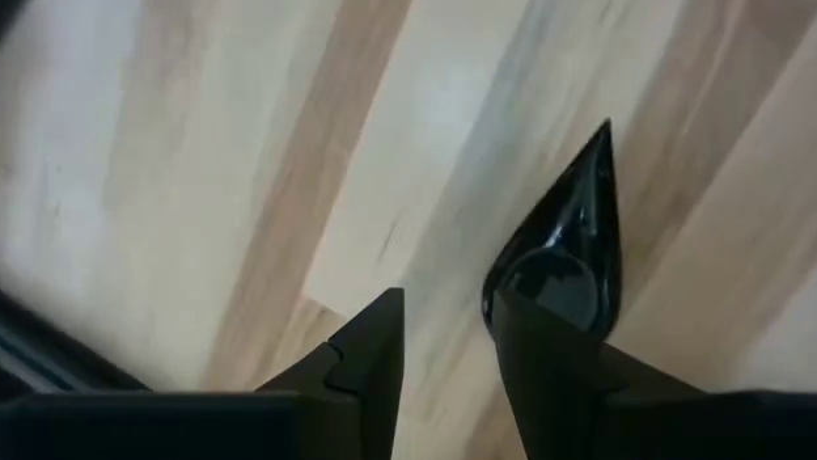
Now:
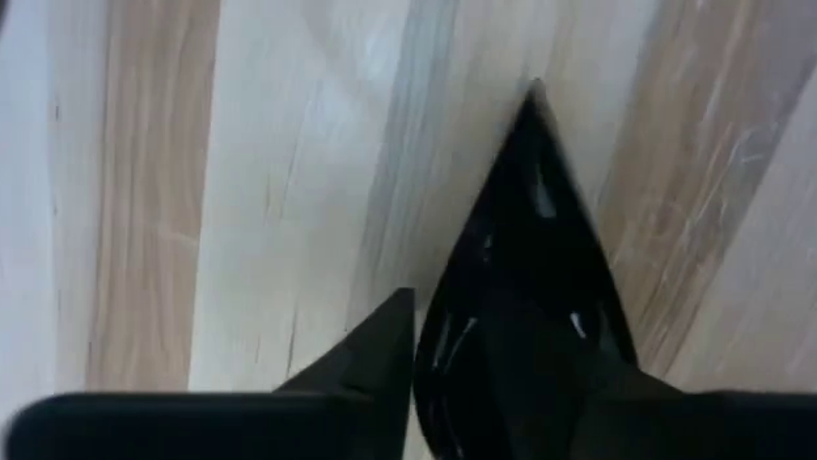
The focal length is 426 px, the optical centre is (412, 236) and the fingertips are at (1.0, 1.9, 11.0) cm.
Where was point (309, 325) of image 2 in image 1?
[397, 240]
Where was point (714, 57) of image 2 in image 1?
[692, 94]
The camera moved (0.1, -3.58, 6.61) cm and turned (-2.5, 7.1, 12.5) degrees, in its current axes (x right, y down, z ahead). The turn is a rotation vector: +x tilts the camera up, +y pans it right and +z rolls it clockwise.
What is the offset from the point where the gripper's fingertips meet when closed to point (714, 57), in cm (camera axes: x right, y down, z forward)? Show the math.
Same point in image 1: (692, 94)
Lens distortion: small
With the camera's turn undone = (692, 94) rotated by (2.5, -7.1, -12.5) degrees = (590, 34)
Shift in x = 590 - 714 = -124 px
Pixels from centre = 590 - 412 = 178 px
Depth = (focal length * move right - pixels from centre * move ahead) / shift = (426 * 0.1 - 178 * 6.61) / (-124) = (42.6 - 1176.58) / (-124) = -1133.98 / (-124) = 9.1 cm
Right of the camera = (x - centre x) * depth / focal length = (714 - 412) * 9.1 / 426 = 6.5 cm
Down from the camera = (y - centre y) * depth / focal length = (57 - 236) * 9.1 / 426 = -3.8 cm
From the fingertips = (right, down, depth) - fingertips = (6.5, -3.8, 9.1) - (1.0, 1.9, 11.0) = (5.5, -5.7, -1.9) cm
Between the fingers? no
